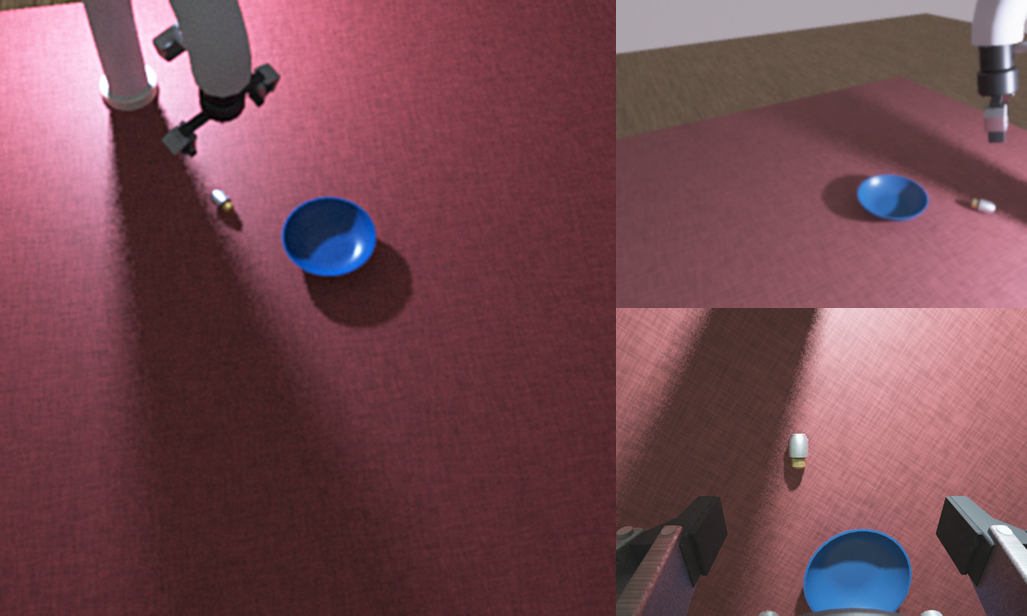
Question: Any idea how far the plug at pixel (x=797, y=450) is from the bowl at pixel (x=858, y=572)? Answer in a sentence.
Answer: Taking depth into account, the plug at pixel (x=797, y=450) and the bowl at pixel (x=858, y=572) are 18.6 centimeters apart.

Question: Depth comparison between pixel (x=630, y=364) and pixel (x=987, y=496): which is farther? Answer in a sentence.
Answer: Of pixel (x=630, y=364) and pixel (x=987, y=496), the camera is farther from pixel (x=987, y=496).

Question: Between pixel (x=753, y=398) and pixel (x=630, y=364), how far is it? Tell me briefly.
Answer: The Euclidean distance from pixel (x=630, y=364) to pixel (x=753, y=398) measures 13.1 centimeters.

